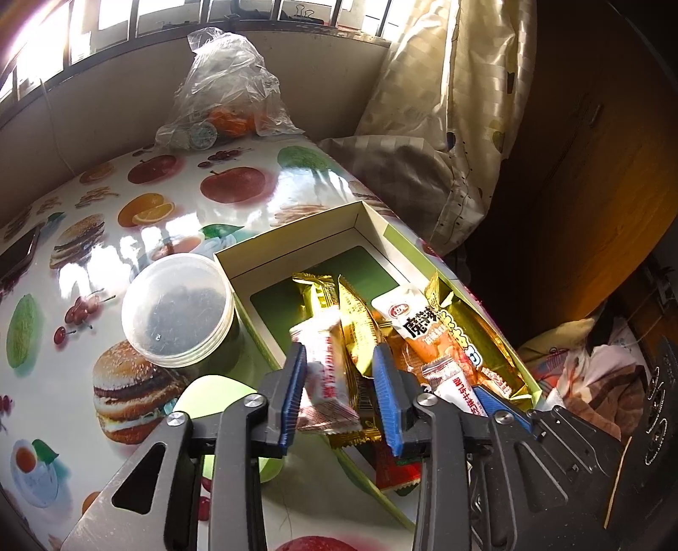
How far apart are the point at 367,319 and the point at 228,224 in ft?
0.577

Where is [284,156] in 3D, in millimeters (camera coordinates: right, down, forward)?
(-76, -186, 340)

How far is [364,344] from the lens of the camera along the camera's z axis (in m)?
0.141

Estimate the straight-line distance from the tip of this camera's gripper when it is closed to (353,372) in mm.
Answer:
19

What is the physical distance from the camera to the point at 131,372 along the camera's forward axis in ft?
0.463

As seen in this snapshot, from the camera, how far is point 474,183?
0.487 metres

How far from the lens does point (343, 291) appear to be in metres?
0.172

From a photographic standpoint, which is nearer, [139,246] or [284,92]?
[139,246]

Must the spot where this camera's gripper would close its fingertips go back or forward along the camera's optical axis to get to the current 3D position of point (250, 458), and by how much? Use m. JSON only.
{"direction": "back", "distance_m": 0.076}

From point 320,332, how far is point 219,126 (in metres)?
0.366

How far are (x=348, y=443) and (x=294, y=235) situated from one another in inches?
6.46

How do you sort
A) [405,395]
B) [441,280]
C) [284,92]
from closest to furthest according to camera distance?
1. [405,395]
2. [441,280]
3. [284,92]

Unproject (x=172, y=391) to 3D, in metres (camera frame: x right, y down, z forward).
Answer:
(-0.114, 0.074, 0.143)

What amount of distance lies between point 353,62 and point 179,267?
2.035 ft

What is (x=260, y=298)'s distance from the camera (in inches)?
7.77

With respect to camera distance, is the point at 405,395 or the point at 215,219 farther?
the point at 215,219

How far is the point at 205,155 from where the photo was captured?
1.057 ft

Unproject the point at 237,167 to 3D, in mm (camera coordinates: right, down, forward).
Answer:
(-134, -159, 310)

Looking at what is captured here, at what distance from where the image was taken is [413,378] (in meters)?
0.093

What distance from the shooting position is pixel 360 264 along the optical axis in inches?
9.35

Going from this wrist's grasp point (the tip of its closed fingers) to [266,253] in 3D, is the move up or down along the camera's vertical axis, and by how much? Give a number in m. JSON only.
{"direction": "up", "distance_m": 0.061}

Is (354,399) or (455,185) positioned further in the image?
(455,185)

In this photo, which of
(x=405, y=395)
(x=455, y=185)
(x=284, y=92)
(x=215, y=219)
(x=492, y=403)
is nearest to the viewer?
(x=405, y=395)

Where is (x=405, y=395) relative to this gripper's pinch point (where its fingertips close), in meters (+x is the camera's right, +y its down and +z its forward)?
(0.024, 0.003, -0.049)

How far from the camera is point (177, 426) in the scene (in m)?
0.061

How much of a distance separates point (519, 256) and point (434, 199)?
1.453 feet

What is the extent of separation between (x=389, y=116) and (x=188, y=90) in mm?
467
